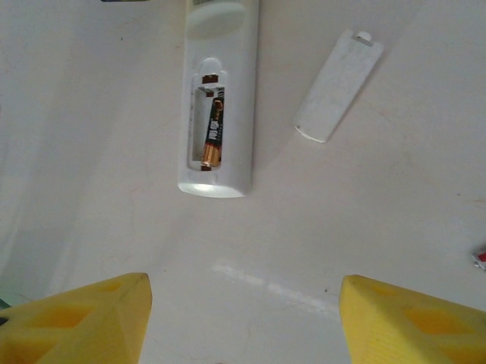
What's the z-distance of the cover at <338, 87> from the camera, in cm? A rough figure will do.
17 centimetres.
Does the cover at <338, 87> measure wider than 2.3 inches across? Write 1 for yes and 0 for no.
0
